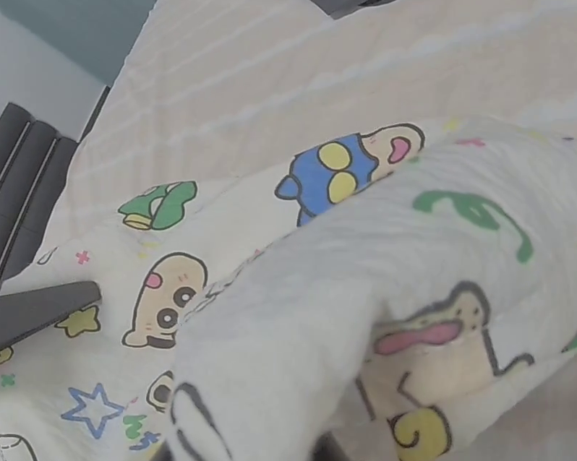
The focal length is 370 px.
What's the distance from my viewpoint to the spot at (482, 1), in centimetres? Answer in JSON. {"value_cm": 21.7}
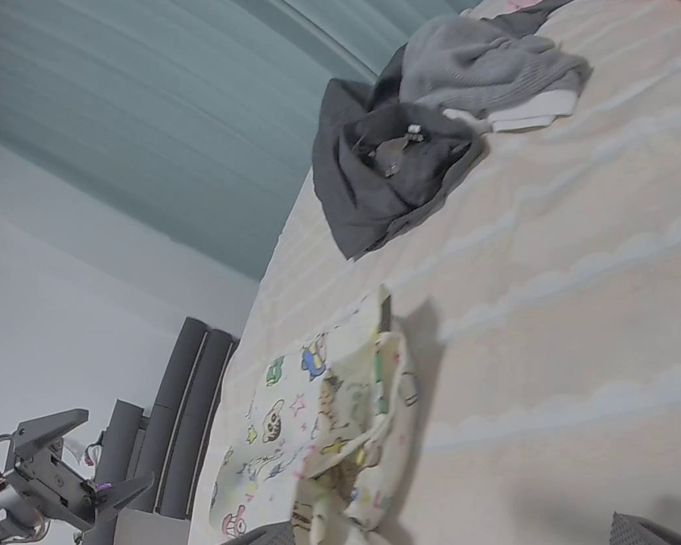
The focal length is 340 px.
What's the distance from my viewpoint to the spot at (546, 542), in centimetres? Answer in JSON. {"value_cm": 9.2}
